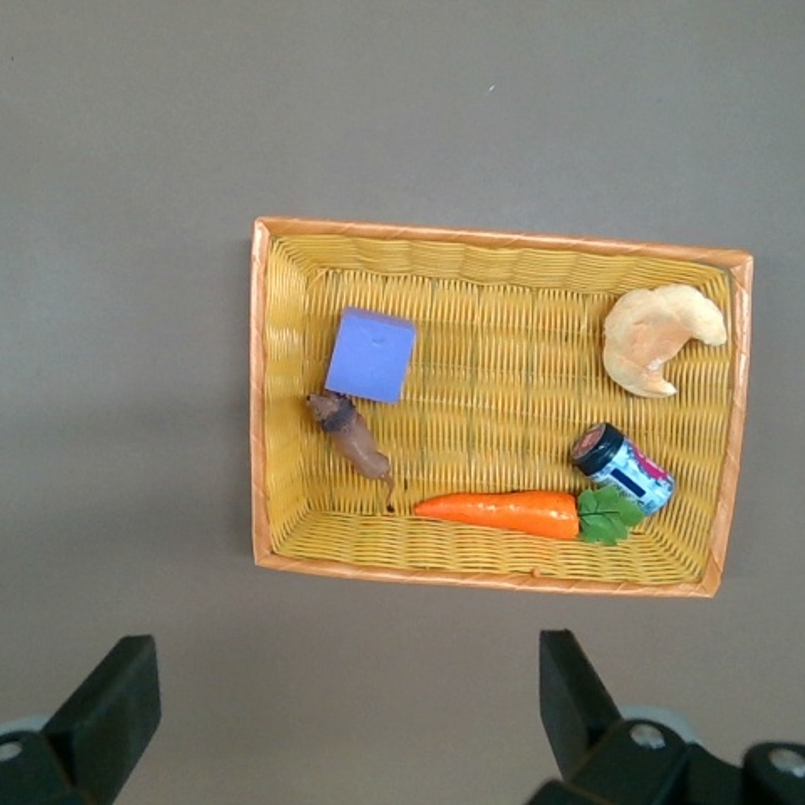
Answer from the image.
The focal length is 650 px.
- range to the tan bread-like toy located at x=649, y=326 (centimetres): 51.4
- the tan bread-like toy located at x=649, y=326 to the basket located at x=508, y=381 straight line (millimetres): 125
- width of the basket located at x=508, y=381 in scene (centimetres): 39.0
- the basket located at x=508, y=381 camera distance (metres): 0.572
